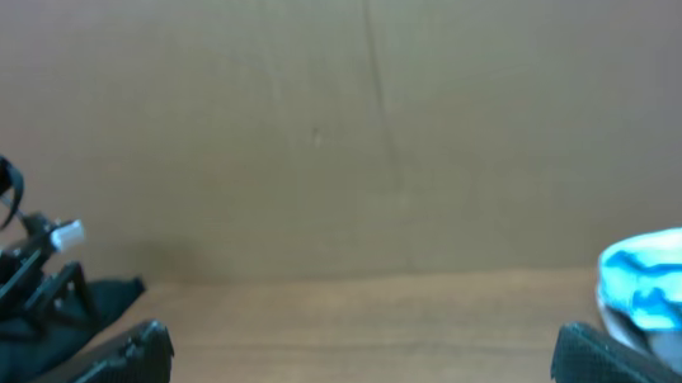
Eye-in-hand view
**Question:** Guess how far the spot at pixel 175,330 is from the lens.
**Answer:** 63.1 cm

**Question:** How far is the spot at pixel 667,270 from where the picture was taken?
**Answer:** 33.6 cm

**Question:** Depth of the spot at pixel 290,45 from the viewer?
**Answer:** 54.1 cm

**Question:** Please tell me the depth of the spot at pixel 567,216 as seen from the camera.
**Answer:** 53.7 cm

